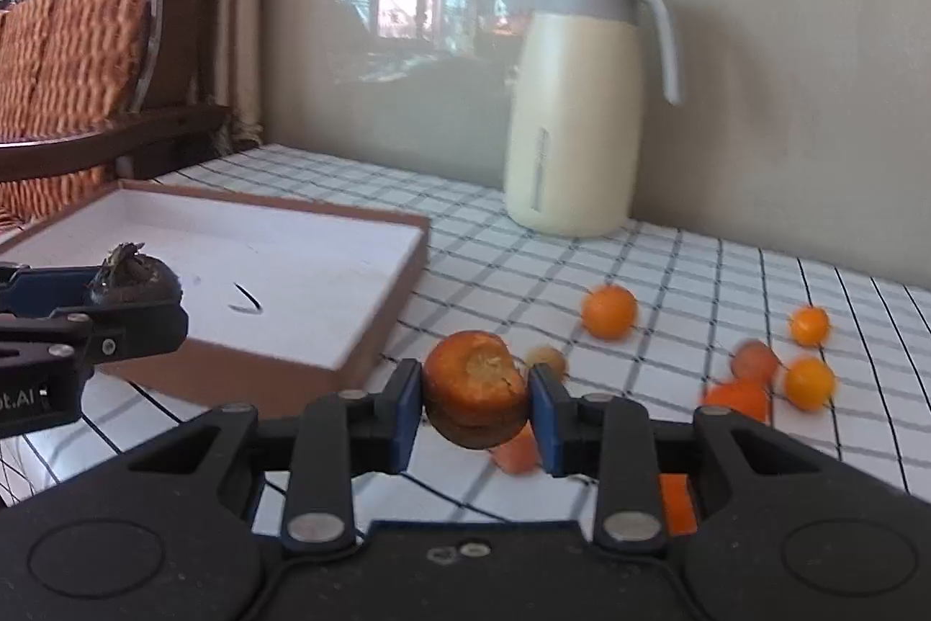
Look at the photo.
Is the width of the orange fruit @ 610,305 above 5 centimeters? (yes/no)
No.
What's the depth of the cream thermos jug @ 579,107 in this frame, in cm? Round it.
It's about 48 centimeters away.
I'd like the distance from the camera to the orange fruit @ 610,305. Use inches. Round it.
14 inches from the camera.
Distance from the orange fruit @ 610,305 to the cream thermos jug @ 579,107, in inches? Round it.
The distance is about 8 inches.
